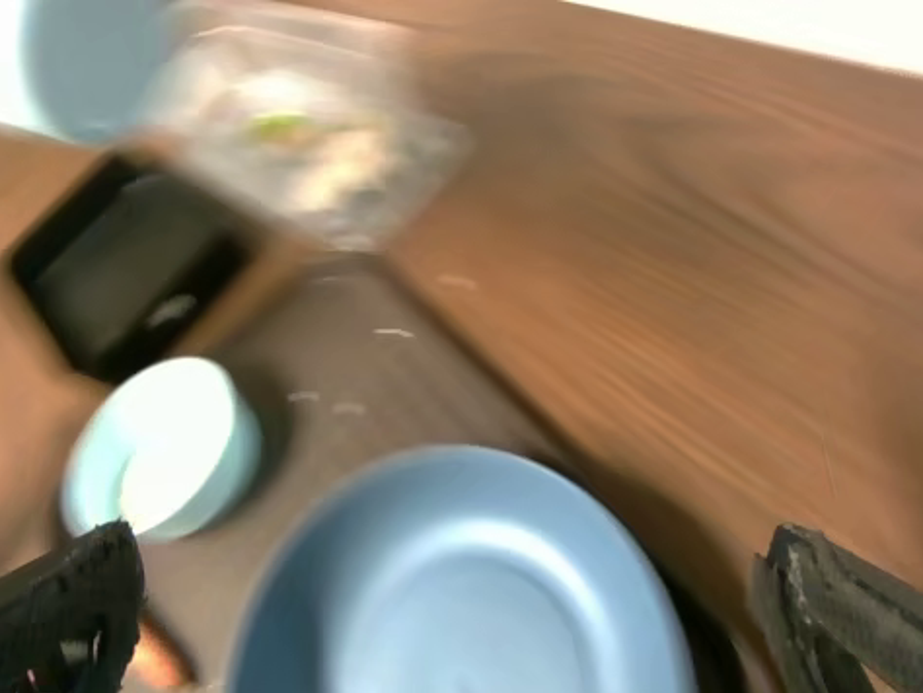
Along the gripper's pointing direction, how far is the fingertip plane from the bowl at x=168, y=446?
29.9 centimetres
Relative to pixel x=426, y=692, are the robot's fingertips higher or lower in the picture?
Higher
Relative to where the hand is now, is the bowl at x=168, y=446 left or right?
Left
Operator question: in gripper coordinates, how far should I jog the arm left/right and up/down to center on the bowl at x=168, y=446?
Left by 19.3 centimetres, down by 17.5 centimetres
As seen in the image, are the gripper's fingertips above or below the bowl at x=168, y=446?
Below
